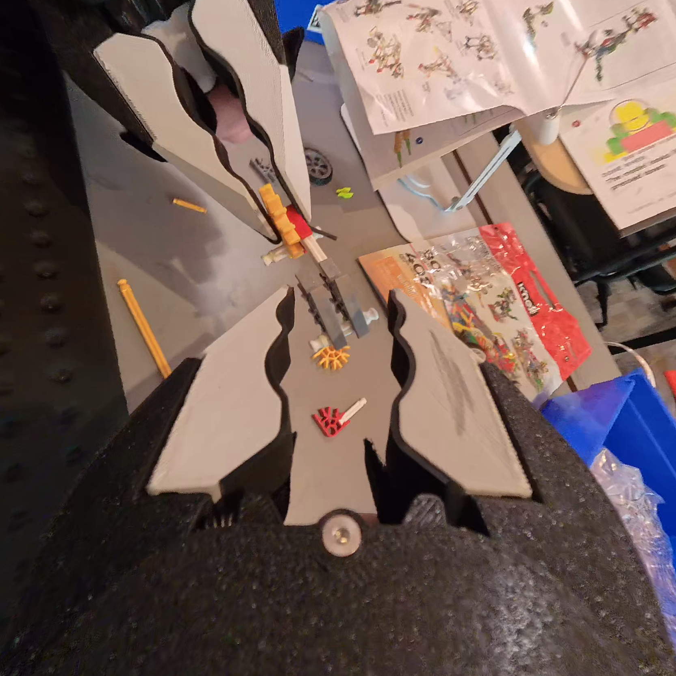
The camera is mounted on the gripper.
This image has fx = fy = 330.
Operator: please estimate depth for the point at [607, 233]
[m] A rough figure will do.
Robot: Its depth is about 1.18 m.
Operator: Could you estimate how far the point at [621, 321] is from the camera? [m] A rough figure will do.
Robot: Close to 2.45 m.
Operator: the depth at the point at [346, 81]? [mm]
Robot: The depth is 325 mm.
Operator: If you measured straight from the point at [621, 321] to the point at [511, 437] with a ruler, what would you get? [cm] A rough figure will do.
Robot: It's about 320 cm.
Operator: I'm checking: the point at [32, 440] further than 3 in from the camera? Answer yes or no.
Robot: yes
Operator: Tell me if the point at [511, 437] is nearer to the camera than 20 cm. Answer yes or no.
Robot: yes
